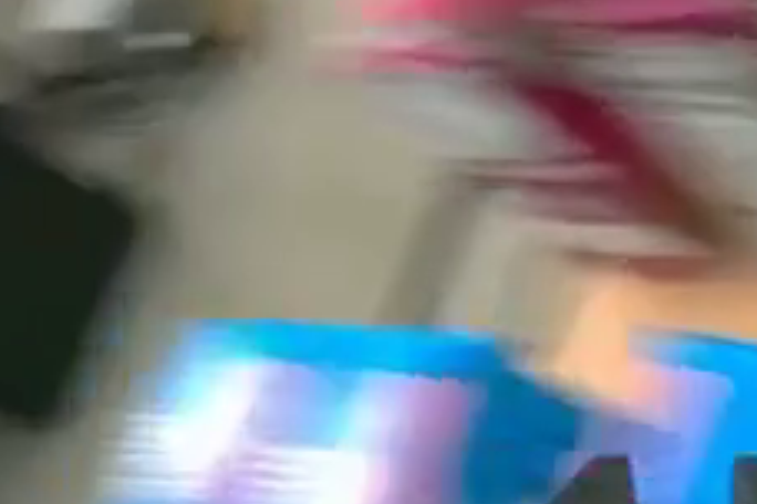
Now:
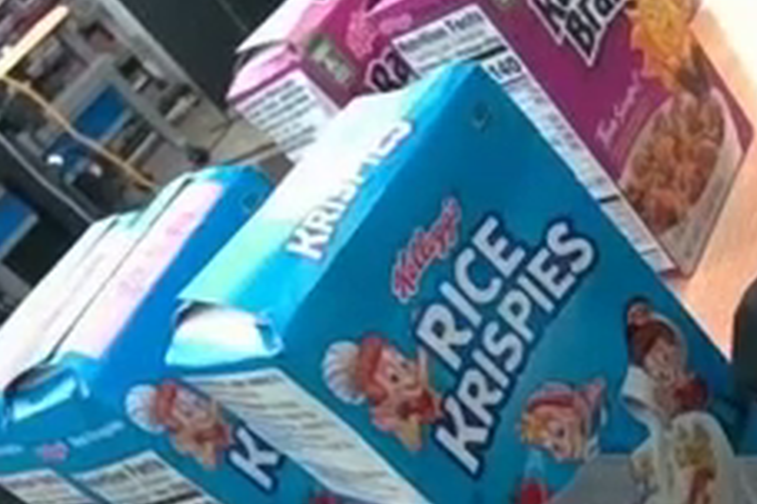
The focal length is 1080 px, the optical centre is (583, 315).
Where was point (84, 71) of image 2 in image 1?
out of view
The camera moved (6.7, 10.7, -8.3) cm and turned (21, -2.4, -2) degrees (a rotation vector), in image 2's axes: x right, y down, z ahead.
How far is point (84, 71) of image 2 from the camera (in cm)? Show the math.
Match in image 1: out of view, so can't triangulate
Depth ~ 498.0 cm
